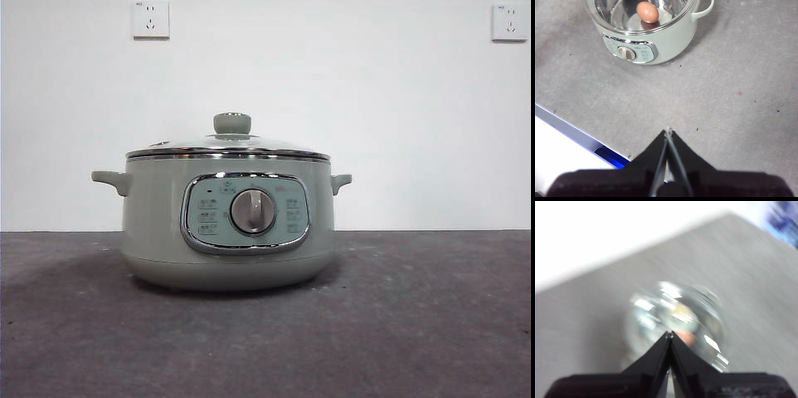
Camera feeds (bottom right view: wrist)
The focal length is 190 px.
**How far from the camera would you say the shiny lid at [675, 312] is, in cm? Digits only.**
41.4

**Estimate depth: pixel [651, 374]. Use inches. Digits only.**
3.0

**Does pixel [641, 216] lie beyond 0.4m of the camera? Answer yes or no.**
yes

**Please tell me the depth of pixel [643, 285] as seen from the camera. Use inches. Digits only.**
27.2

